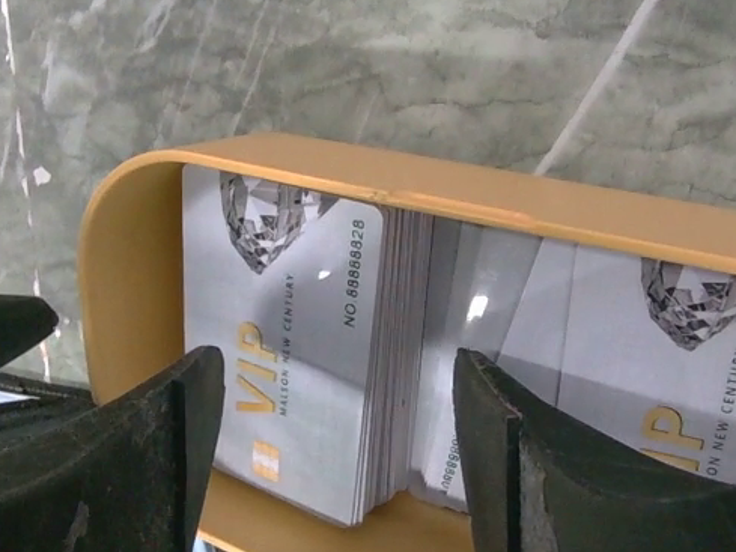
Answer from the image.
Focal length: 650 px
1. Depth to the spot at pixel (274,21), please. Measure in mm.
around 162 millimetres
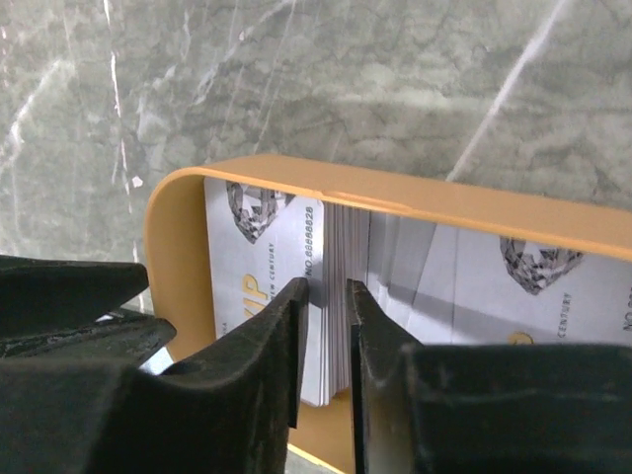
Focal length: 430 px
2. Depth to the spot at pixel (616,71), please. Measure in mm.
around 106 millimetres
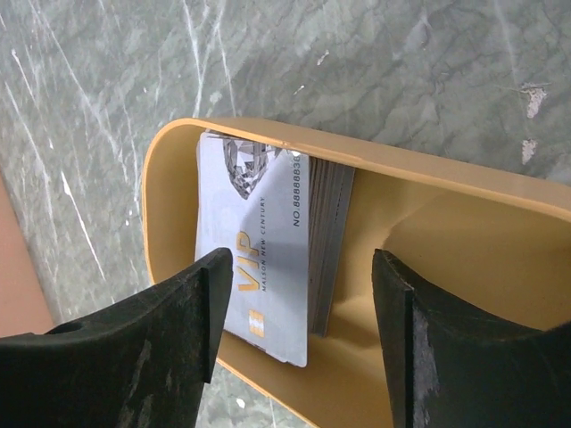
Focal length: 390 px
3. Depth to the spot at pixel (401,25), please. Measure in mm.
around 131 millimetres
